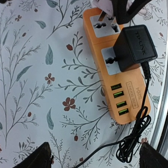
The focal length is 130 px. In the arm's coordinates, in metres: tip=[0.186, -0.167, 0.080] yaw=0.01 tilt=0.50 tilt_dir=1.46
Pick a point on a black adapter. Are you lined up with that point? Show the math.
Black adapter: pixel (133, 48)
Where the gripper would land: (92, 125)
Gap right in the picture ≈ 0.033 m
Gap up in the picture ≈ 0.084 m
Picture right, in the arm's axes = (cos(yaw), sin(yaw)) = (cos(0.01), sin(0.01)) = (1.000, 0.010)
Picture up, in the arm's axes = (-sin(yaw), cos(yaw)) = (-0.010, 1.000)
Move = gap right · picture right + gap up · picture up = 0.033 · (1.000, 0.010) + 0.084 · (-0.010, 1.000) = (0.032, 0.084) m
New position = tip + move = (0.186, -0.167) + (0.032, 0.084) = (0.218, -0.083) m
Distance to move = √(0.032² + 0.084²) = 0.090 m
Lined up (within 0.02 m)? 0.090 ≥ 0.02, so no
